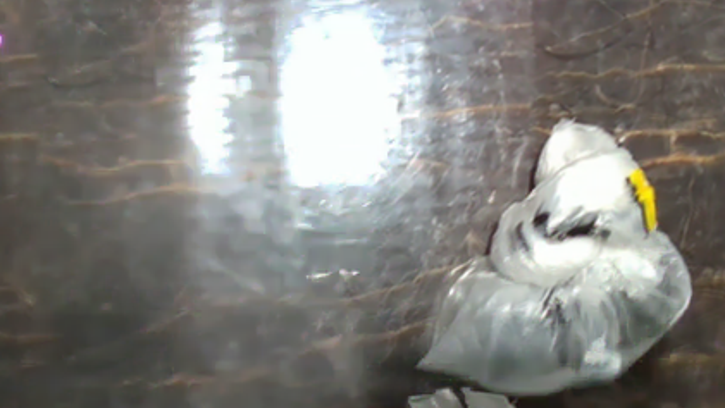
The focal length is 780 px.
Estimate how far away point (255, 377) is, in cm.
40.8
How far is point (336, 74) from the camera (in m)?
0.41
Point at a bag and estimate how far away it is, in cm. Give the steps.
Pixel: (558, 305)
Edges: (493, 236), (650, 345)
Apparent size = sqrt((650 - 493)**2 + (345 - 236)**2) = 191 px
True size ~ 9.2 cm
Distance = focal length * true size / apparent size = 780 * 9.2 / 191 = 37.6 cm
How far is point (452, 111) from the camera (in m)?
0.40
